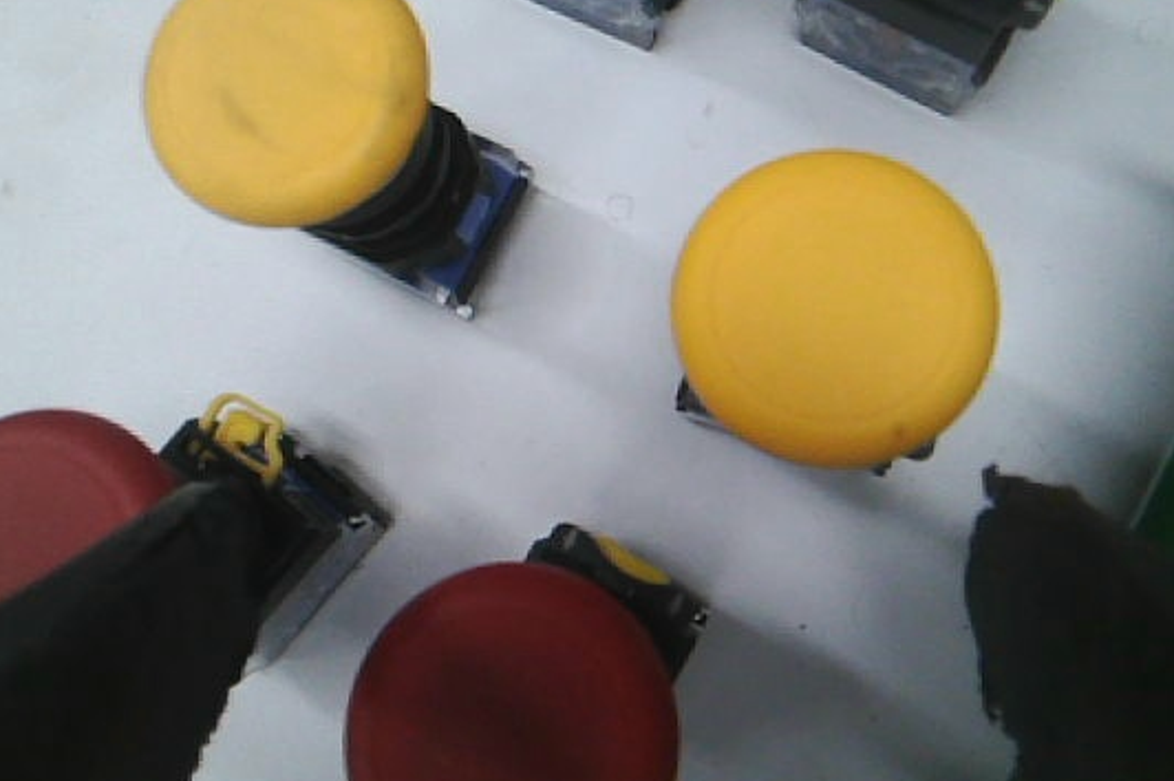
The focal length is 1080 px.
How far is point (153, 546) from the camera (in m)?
0.09
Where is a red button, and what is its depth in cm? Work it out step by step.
Position in the image: (513, 709)
Opposite edges: (347, 723), (676, 723)
Apparent span = 676 - 347 = 329 px
Physical span ≈ 3.8 cm
Depth = focal length · physical span / apparent span = 1080 · 3.8 / 329 = 12.5 cm
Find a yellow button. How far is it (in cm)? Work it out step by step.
Position in the image: (835, 309)
Opposite edges: (674, 308), (996, 308)
Apparent span = 996 - 674 = 322 px
Physical span ≈ 3.7 cm
Depth = focal length · physical span / apparent span = 1080 · 3.7 / 322 = 12.4 cm
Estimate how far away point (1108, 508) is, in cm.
18.9
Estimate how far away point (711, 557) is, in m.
0.20
